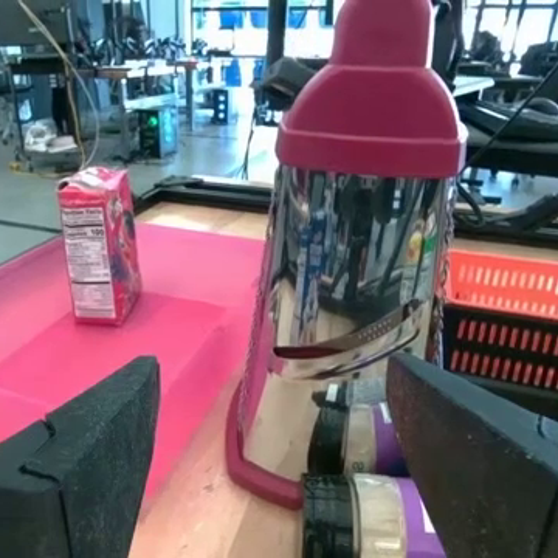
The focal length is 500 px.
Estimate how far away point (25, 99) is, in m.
4.215
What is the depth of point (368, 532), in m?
0.208
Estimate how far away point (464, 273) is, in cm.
44.9
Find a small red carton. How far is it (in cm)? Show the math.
Pixel: (98, 245)
Opposite edges: (91, 166), (108, 325)
Apparent size = √((108 − 91)² + (325 − 166)²) = 160 px
Real size ≈ 13.3 cm
Distance = focal length × real size ÷ apparent size = 500 × 13.3 ÷ 160 = 41.6 cm
